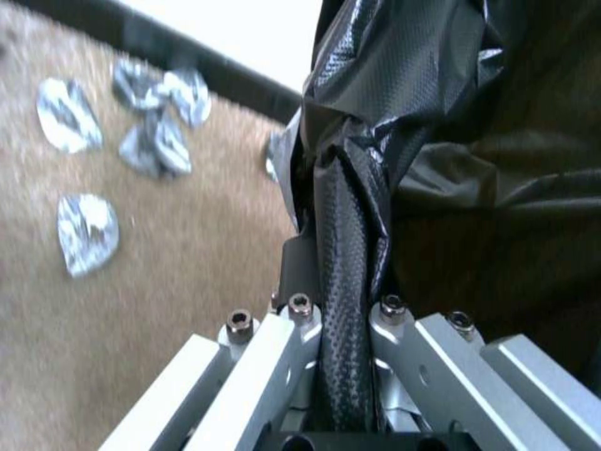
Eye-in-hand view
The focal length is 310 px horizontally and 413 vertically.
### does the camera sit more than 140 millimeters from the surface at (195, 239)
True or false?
true

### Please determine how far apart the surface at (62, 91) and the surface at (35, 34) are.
~53 millimeters

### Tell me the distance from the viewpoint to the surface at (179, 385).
~77 millimeters

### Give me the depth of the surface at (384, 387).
~100 millimeters

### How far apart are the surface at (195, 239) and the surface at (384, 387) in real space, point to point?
~278 millimeters

